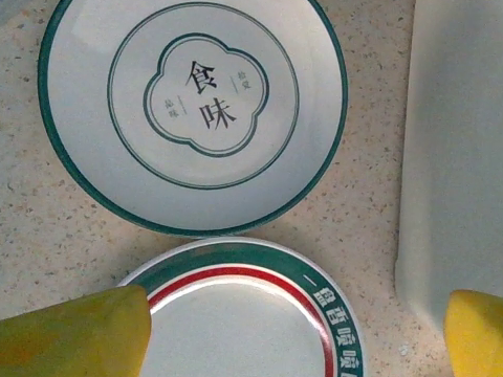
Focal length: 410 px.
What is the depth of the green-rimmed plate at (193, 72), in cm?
24.0
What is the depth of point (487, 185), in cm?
21.0
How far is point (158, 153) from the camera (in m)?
0.251
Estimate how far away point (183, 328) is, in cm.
25.1
